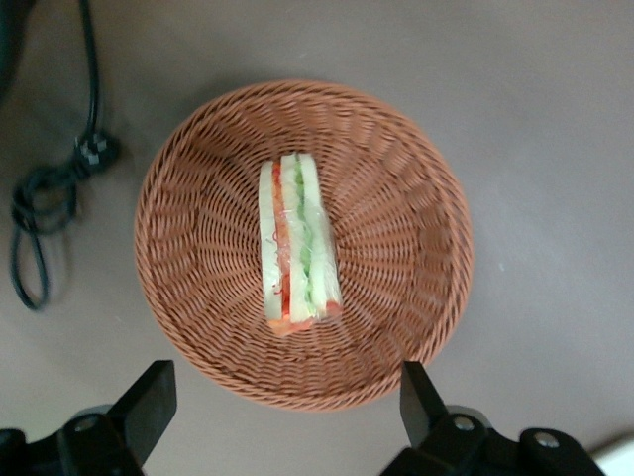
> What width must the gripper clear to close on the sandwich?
The physical width of the sandwich comes out to 2 in.
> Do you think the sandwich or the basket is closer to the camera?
Looking at the sandwich and the basket, the camera sits closer to the sandwich.
